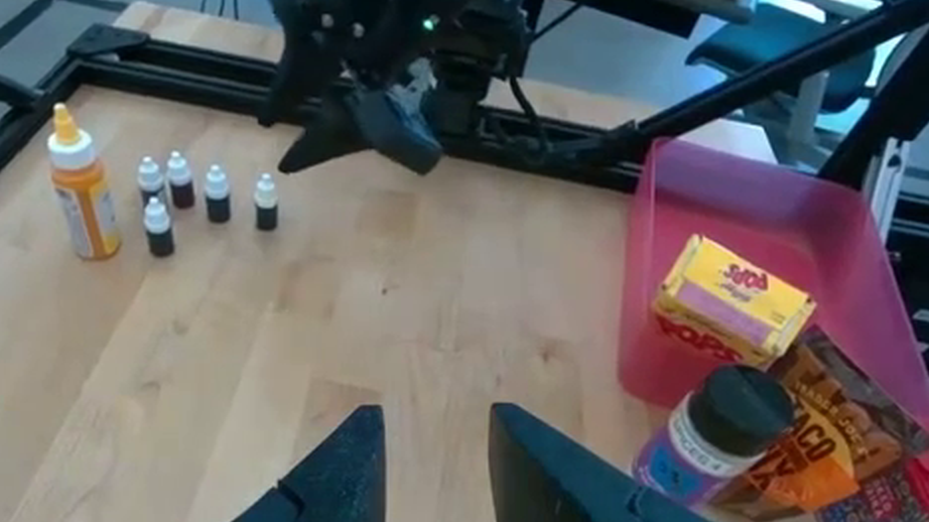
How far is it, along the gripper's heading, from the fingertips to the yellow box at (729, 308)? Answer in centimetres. That'd be 25.3 centimetres.
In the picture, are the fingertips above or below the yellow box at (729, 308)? In the picture, the fingertips are below the yellow box at (729, 308).
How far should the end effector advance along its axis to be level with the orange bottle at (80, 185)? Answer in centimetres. 33.4 centimetres along the approach axis.
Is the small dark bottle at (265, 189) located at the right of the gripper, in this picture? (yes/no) No
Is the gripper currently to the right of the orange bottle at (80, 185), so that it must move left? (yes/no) Yes
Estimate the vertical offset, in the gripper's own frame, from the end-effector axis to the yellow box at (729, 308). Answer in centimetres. The up/down move of the end effector in its own frame that lines it up with the yellow box at (729, 308) is 6.8 centimetres down.
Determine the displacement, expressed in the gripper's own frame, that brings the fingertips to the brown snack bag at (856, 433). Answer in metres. The gripper should go 0.243 metres right, 0.118 metres down and 0.198 metres forward.
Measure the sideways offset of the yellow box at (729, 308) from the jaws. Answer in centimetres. From here, 19.5 centimetres right.
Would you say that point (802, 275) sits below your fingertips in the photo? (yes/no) No.
